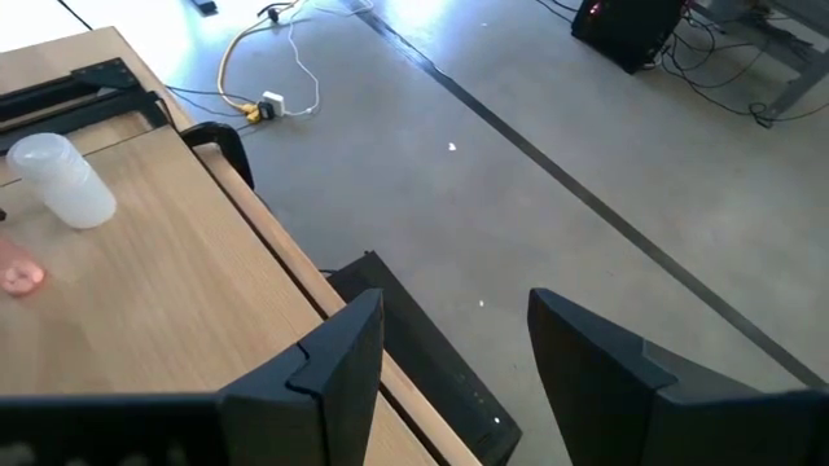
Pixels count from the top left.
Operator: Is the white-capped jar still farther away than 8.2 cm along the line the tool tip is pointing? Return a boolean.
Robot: True
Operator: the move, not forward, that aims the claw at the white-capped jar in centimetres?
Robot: Left: 23.3 cm, up: 0.9 cm.
